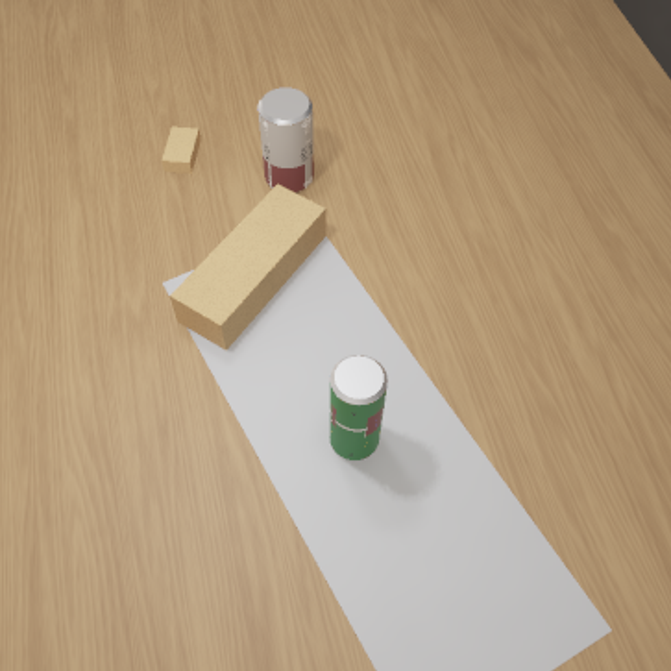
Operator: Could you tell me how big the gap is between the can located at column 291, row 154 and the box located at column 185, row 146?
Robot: Approximately 9.8 centimetres.
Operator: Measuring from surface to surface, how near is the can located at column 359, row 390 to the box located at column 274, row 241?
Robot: Approximately 15.6 centimetres.
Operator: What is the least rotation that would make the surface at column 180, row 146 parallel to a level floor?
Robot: Approximately 0 degrees.
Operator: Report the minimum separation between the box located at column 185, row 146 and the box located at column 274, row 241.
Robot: Approximately 13.9 centimetres.
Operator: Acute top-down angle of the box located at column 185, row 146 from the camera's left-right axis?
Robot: Approximately 85 degrees.
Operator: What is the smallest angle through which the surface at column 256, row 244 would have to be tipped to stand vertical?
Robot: Approximately 90 degrees.
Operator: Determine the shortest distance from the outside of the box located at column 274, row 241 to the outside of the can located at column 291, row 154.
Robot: Approximately 3.2 centimetres.
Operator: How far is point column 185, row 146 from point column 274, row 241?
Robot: Approximately 23.2 centimetres.
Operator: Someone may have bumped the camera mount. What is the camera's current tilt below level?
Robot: Approximately 57 degrees.
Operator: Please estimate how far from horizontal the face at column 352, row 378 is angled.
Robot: Approximately 0 degrees.
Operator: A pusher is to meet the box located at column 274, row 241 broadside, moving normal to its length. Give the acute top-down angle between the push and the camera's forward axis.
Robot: Approximately 57 degrees.
